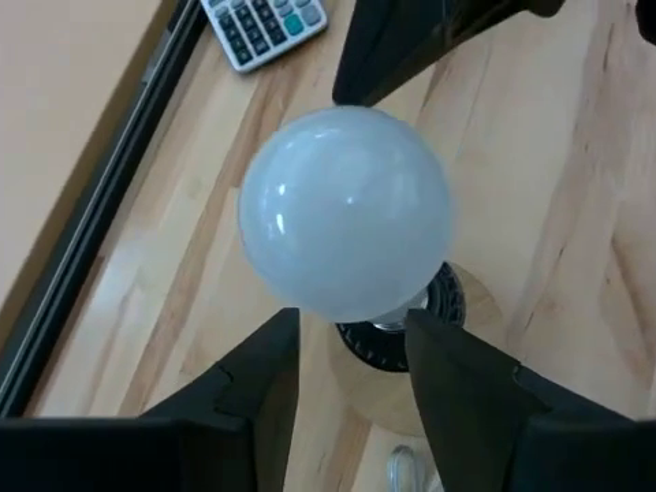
**Of the lightbulb located at (345, 212) and the point at (93, 138), which is a longer way from the camera?**
the point at (93, 138)

**Find the distance between the point at (444, 49) and the camera. (Unit: centimeters)**
14.0 cm

**How far does the camera sit from the point at (82, 70), in centimeters?**
56.5 cm

**Which is closest to the camera between the point at (282, 253) and the point at (176, 119)?**
the point at (282, 253)

**Estimate how far the point at (93, 138) lies from the point at (125, 335) in the physical scene. (Unit: centimeters)**
25.1 cm

**Depth reading at the point at (470, 148), in centimeters?**
42.0 cm

**If I'm looking through this camera, how far away is the point at (125, 335), in centimeters?**
44.0 cm

